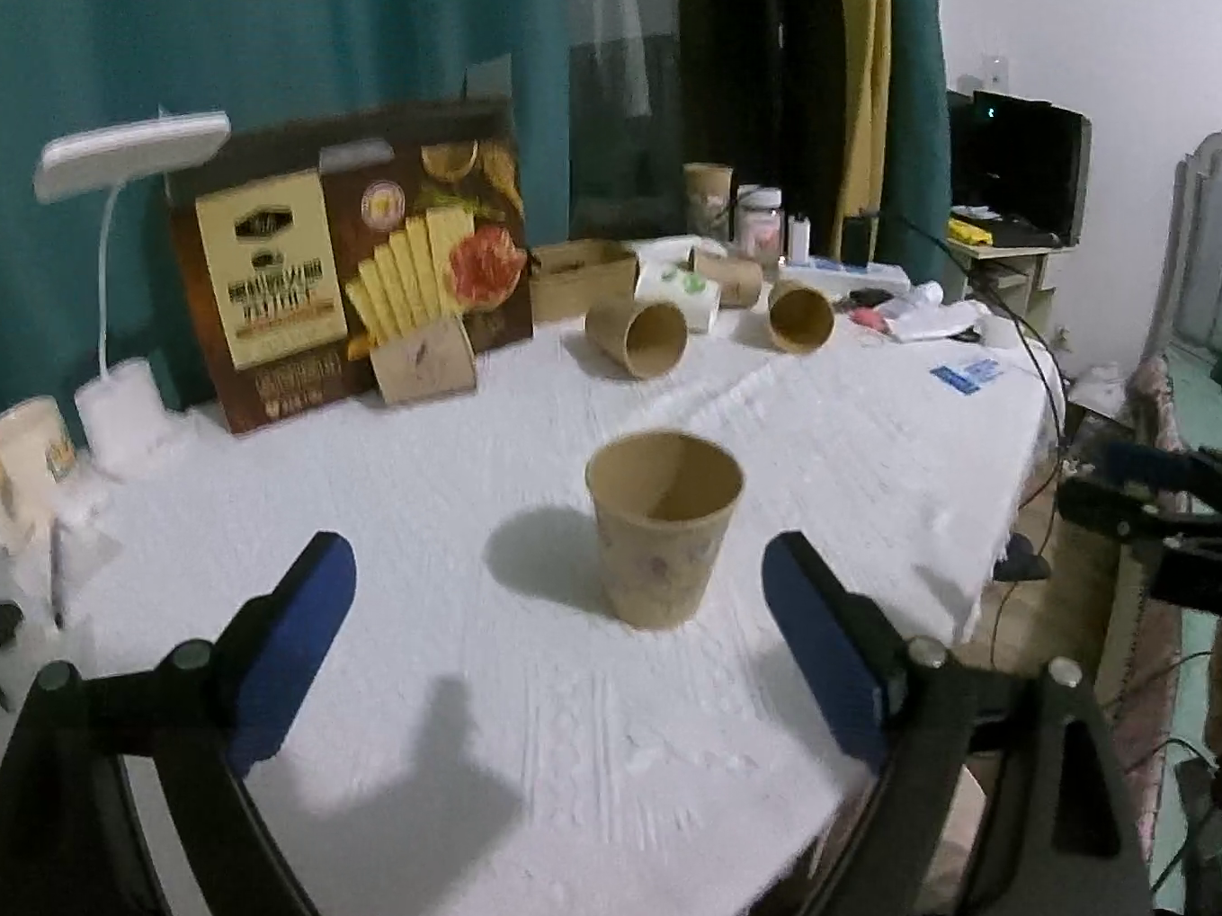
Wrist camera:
If I tell a helper to swap the tan paper cup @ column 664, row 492 with the white desk lamp, in which direction would they carry the tan paper cup across the image, left or right?
A) left B) right
Answer:
A
If a tracker's offset is estimated x minus true x (rightward positive), and it put the estimate on the tan paper cup when the truth was the white desk lamp, is the offset negative or positive?
A) positive B) negative
Answer:
A
